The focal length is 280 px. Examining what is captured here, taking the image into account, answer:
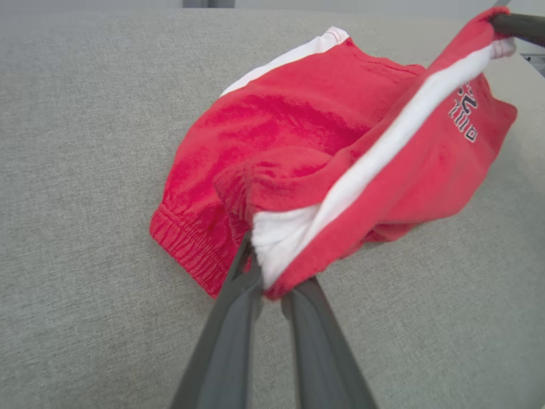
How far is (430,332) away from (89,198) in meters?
0.240

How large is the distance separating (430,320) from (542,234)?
0.591 feet

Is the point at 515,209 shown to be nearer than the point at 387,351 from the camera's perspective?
No

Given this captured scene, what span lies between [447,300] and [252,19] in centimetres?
35.3

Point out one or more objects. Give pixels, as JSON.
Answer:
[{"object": "cloth", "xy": [310, 141]}]

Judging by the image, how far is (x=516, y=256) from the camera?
0.236m

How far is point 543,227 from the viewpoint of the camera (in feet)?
0.869

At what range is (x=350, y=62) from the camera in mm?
293

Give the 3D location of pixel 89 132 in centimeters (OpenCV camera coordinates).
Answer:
(-12.6, -5.0, 19.3)

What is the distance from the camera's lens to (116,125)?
20.0 centimetres

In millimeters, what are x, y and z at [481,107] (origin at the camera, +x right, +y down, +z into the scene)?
(188, -87, 245)

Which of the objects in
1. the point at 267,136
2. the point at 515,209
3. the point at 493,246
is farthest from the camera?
the point at 515,209

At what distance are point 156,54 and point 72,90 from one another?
8.0 centimetres

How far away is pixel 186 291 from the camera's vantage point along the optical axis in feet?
0.513

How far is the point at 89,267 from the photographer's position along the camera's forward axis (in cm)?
15.1

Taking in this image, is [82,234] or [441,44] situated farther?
[441,44]

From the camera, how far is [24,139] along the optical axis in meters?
0.180

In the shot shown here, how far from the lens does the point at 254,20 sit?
32.9 centimetres
